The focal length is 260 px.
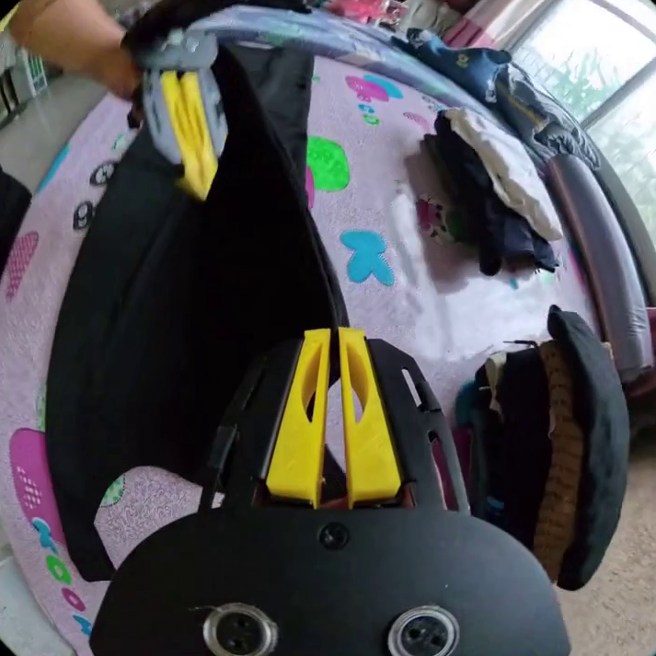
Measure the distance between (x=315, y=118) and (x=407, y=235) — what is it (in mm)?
326

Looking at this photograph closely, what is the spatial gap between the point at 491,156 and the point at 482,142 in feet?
0.15

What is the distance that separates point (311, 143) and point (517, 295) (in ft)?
1.74

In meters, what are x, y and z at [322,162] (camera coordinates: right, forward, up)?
(-0.010, 0.405, 0.292)

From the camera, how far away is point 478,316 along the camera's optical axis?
421 millimetres

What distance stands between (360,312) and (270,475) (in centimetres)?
30.0

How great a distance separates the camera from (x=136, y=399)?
22.6cm

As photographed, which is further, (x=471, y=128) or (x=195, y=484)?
(x=471, y=128)

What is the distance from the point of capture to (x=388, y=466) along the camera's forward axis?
6.2cm

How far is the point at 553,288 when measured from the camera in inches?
22.11

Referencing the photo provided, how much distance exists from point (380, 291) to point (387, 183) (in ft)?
0.77

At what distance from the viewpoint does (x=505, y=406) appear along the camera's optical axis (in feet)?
0.91

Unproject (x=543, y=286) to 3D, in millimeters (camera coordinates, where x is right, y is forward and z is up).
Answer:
(568, 539, 113)

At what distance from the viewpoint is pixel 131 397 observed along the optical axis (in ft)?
0.74

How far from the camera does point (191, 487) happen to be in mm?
223

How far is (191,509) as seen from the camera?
0.21m

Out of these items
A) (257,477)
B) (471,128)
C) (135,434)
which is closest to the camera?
(257,477)

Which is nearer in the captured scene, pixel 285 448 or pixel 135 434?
pixel 285 448

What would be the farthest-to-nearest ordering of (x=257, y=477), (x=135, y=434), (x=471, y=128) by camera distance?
(x=471, y=128)
(x=135, y=434)
(x=257, y=477)

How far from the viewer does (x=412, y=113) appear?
22.87 inches

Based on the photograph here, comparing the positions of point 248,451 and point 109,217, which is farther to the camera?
point 109,217

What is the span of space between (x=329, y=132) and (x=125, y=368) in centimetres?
53.5

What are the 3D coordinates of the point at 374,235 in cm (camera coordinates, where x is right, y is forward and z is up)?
(7.3, 39.3, 14.8)
